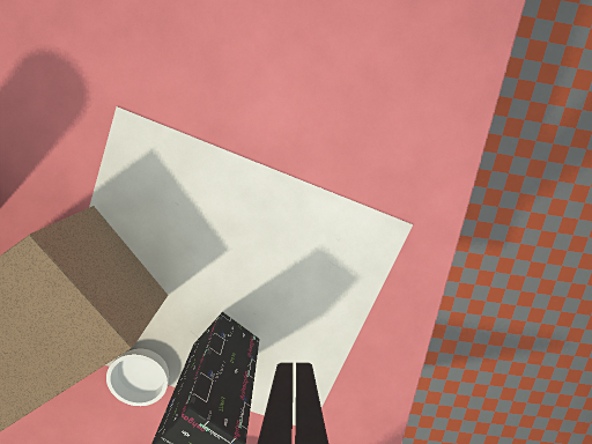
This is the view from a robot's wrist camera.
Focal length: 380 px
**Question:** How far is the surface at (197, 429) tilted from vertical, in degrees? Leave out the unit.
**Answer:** 90

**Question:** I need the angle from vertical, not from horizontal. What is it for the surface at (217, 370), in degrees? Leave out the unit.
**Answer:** 0

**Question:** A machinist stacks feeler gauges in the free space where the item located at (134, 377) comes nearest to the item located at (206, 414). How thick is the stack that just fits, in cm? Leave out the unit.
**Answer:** 3.1

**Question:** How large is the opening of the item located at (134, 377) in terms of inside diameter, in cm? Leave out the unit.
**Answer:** 4.8

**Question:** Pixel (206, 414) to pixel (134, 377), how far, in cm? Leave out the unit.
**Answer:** 16.1

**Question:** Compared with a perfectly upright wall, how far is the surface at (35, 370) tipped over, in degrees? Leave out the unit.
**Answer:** 90

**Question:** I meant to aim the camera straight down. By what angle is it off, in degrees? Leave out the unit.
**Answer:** 15

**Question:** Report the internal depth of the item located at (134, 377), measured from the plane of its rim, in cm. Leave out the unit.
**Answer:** 1.1

